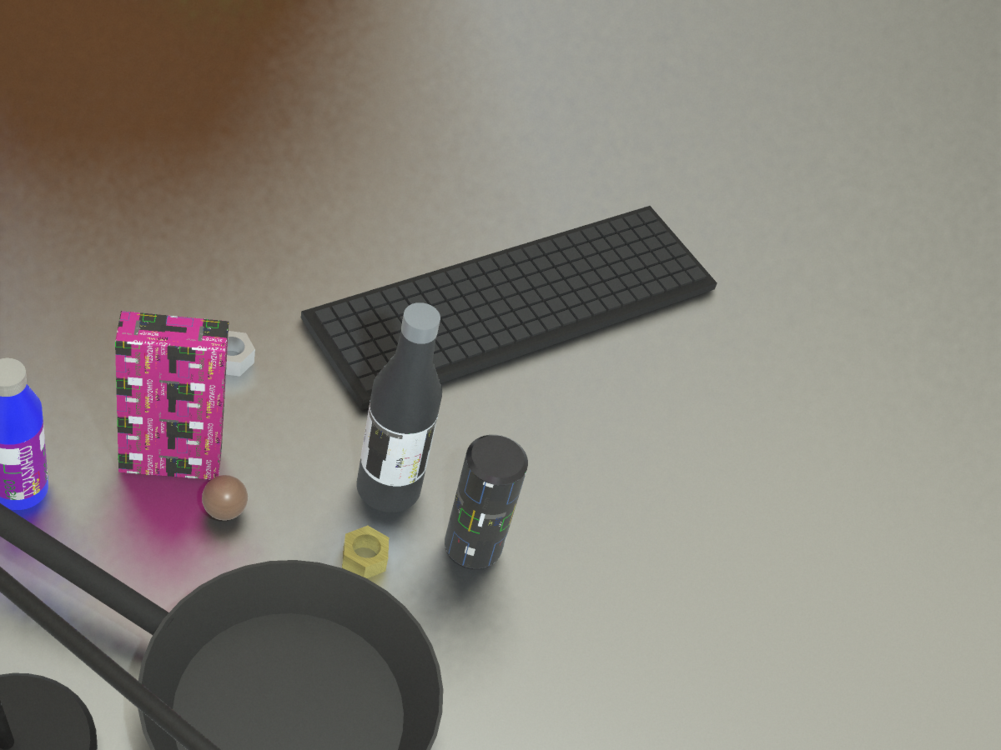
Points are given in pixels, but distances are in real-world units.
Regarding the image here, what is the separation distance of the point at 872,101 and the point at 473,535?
92.8 centimetres

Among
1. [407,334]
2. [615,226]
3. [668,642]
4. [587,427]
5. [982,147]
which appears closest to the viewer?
[407,334]

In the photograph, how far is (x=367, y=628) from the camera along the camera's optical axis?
1.282m

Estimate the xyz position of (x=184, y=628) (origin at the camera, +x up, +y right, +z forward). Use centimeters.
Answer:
(-20.7, -25.7, 123.5)

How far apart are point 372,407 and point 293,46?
0.666 metres

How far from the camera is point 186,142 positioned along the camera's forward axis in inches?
65.23

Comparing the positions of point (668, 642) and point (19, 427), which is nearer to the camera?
point (19, 427)

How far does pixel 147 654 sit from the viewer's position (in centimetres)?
119.5

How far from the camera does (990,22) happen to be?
2098 millimetres

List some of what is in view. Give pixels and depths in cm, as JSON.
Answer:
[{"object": "nut", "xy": [369, 542], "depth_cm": 134.3}, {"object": "ball", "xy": [224, 497], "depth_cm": 131.6}]

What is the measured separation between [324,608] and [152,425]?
0.218 metres

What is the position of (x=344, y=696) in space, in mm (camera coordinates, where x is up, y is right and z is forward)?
(-264, -128, 1246)

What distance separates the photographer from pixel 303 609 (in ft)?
4.227

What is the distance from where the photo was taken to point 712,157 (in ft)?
5.896

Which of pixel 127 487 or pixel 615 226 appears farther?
pixel 615 226

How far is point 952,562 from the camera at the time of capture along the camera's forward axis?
1.455 metres

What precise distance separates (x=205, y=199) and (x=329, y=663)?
0.572 m

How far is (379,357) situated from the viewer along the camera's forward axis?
1478 millimetres
